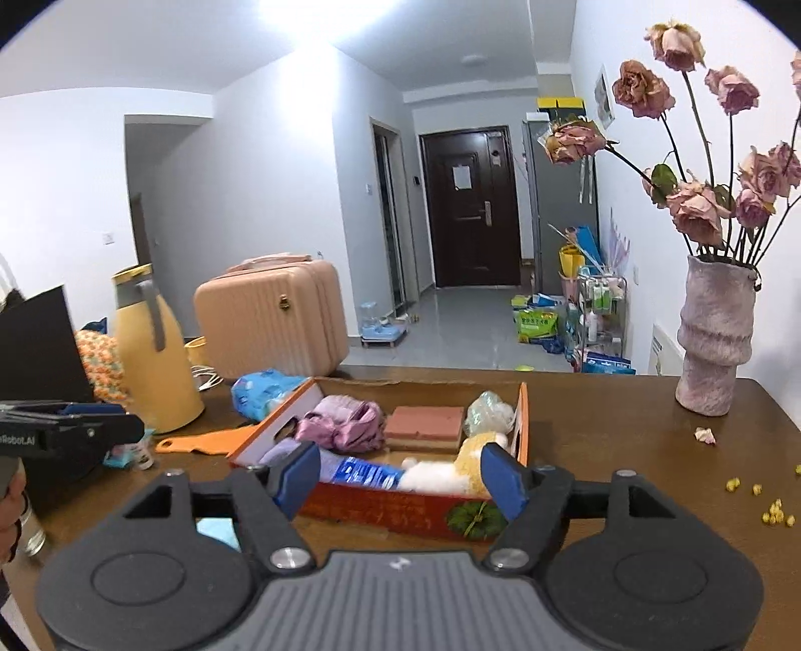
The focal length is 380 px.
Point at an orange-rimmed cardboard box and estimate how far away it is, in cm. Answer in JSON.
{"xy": [435, 516], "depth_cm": 32.7}
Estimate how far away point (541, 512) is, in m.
0.071
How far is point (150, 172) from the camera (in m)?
3.152
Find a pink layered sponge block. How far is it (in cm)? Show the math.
Position in the image: (413, 428)
Endpoints: (385, 426), (461, 429)
Apparent span = sqrt((461 - 385)^2 + (429 - 426)^2) = 76 px
True span ≈ 10.1 cm
Distance = focal length * true span / apparent span = 380 * 10.1 / 76 = 50.5 cm
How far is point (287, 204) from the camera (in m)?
2.829
